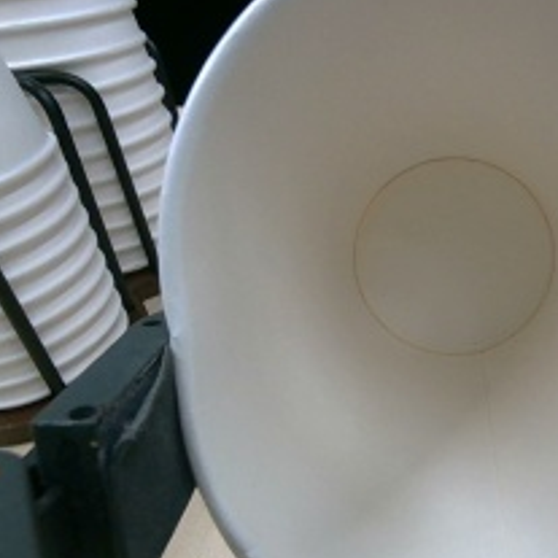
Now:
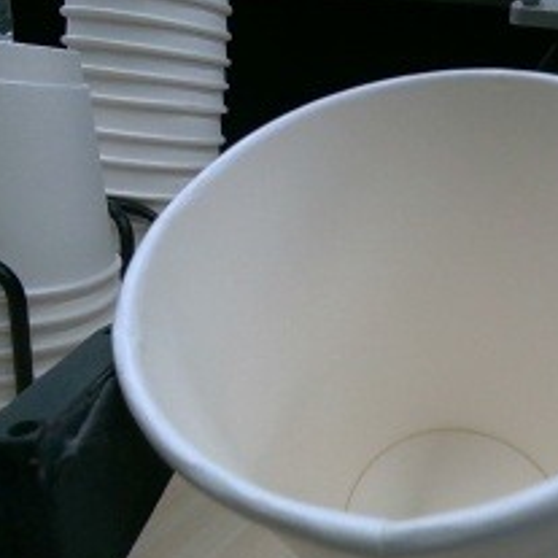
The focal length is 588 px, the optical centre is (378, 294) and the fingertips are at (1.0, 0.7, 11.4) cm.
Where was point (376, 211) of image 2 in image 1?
out of view
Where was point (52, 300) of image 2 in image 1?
out of view
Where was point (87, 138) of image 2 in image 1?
out of view
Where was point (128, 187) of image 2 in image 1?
[33, 54]
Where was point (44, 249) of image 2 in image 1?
out of view
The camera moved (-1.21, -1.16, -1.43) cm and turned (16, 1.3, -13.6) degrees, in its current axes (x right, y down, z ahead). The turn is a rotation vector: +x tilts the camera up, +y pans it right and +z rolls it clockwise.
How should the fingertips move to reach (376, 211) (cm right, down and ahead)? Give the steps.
Same point in image 1: out of view, so can't triangulate
Depth ~ 10.8 cm
Right of the camera = (x - centre x) * depth / focal length = (376 - 378) * 10.8 / 588 = 0.0 cm
Down from the camera = (y - centre y) * depth / focal length = (211 - 294) * 10.8 / 588 = -1.5 cm
Offset = (right, down, depth) - fingertips = (0.0, -1.5, 10.8) - (1.0, 0.7, 11.4) = (-1.0, -2.2, -0.6) cm
Would closing now pinch that exact spot? no
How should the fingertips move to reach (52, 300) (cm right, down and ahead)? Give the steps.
Same point in image 1: out of view, so can't triangulate
Depth ~ 23.4 cm
Right of the camera = (x - centre x) * depth / focal length = (52 - 378) * 23.4 / 588 = -13.0 cm
Down from the camera = (y - centre y) * depth / focal length = (300 - 294) * 23.4 / 588 = 0.2 cm
Offset = (right, down, depth) - fingertips = (-13.0, 0.2, 23.4) - (1.0, 0.7, 11.4) = (-14.0, -0.5, 12.0) cm
Would closing now pinch that exact spot? no
